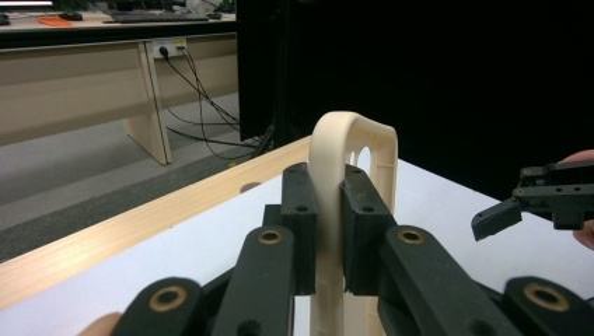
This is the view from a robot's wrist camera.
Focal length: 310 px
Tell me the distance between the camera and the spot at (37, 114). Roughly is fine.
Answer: 1.2m.
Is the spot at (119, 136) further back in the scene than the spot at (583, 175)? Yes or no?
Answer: Yes.
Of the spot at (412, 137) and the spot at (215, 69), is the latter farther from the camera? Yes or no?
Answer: Yes.
